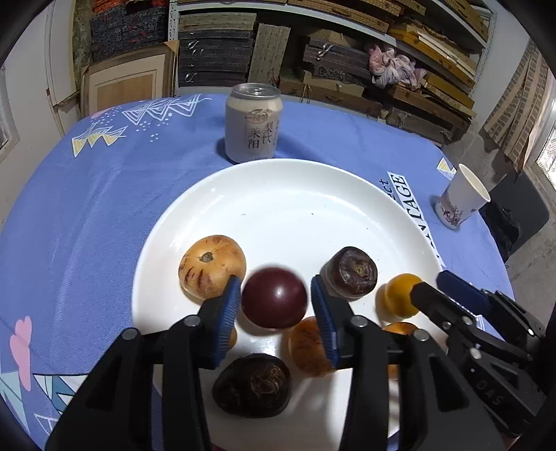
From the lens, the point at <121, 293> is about 5.4 inches away.
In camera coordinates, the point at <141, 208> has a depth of 7.5 inches.
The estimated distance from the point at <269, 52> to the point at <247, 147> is 40.0 inches.
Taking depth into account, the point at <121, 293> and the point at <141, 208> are 3.6 inches apart.
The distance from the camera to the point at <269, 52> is 32.5 inches.
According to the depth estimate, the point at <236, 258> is 5.2 inches from the camera.
